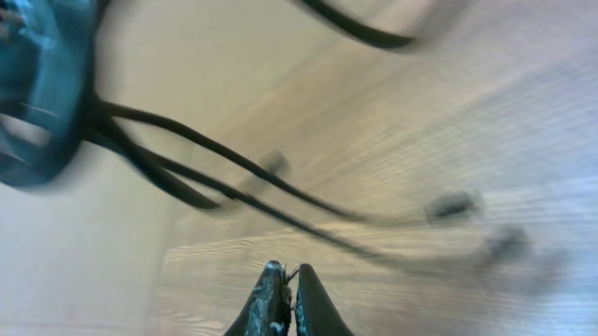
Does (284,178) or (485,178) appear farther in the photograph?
(284,178)

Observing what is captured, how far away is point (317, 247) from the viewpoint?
17.66 inches

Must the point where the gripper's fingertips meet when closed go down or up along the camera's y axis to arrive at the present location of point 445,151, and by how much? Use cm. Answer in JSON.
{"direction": "up", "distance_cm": 5.2}

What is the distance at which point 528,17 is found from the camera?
0.326 metres

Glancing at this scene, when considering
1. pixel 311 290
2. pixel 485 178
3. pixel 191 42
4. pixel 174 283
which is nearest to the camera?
pixel 311 290

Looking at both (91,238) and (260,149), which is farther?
(91,238)

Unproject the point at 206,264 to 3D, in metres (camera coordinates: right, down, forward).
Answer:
(-0.207, 0.228, 0.701)

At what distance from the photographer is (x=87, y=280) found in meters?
0.806

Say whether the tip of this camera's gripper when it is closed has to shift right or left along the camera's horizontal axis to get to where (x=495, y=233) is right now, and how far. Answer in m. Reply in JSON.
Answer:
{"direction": "right", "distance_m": 0.185}

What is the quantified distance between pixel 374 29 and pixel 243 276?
50.6cm

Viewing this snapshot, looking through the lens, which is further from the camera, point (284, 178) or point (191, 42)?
point (191, 42)

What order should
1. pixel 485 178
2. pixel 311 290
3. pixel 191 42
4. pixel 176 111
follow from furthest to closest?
pixel 176 111
pixel 191 42
pixel 485 178
pixel 311 290

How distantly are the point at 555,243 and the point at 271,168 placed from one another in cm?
46.7

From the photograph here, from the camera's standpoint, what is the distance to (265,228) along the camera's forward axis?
0.571 m

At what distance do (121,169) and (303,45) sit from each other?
680mm

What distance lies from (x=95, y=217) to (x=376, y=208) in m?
0.820

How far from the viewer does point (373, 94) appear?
471mm

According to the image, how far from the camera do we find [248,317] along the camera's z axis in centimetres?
6.2

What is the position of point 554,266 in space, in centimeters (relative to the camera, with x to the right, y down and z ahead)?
(20.7, 8.0, 24.0)

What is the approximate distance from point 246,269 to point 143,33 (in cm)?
54.0

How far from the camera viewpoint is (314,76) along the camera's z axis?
0.623 m

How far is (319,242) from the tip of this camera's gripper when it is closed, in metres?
0.367

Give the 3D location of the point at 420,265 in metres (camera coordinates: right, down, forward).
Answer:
(0.133, 0.106, 0.323)

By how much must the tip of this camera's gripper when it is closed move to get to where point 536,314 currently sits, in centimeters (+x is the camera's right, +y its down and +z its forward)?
(19.2, 8.3, 14.4)

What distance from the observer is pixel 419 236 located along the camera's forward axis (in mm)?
335

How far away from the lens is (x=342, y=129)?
0.498 m

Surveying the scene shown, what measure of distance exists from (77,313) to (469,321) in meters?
0.915
